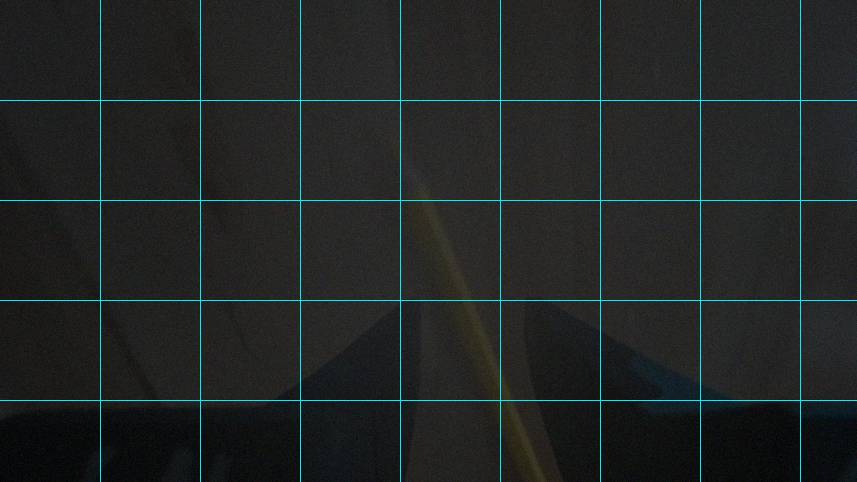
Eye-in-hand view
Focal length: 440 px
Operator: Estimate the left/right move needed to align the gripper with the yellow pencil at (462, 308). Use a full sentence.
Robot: To be in line with the yellow pencil at (462, 308), the fingertips should slide 0.3 centimetres to the left.
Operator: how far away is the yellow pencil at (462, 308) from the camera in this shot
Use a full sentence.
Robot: The camera depth at the yellow pencil at (462, 308) is 12.9 centimetres.
